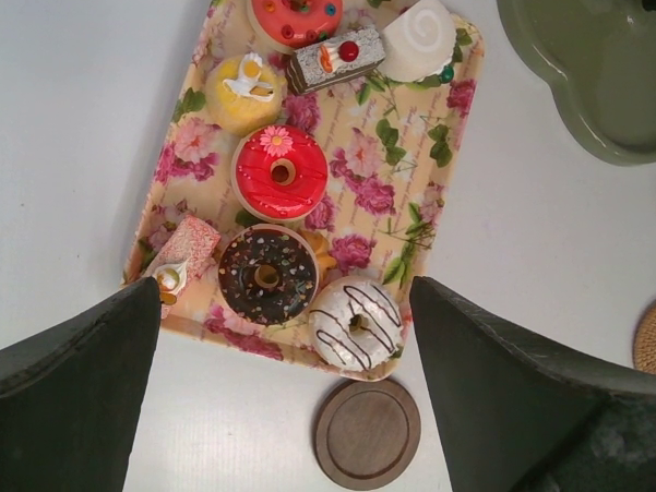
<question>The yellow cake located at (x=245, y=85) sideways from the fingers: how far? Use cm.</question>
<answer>left by 2.8 cm</answer>
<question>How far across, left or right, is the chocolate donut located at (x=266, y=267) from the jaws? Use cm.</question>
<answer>left by 1.4 cm</answer>
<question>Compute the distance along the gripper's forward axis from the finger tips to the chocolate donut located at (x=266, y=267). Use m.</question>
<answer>0.106 m</answer>
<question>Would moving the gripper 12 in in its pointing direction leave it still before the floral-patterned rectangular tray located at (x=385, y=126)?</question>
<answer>no</answer>
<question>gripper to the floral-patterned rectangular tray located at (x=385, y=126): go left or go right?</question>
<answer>right</answer>
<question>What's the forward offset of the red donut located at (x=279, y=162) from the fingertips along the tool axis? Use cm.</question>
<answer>16.4 cm</answer>
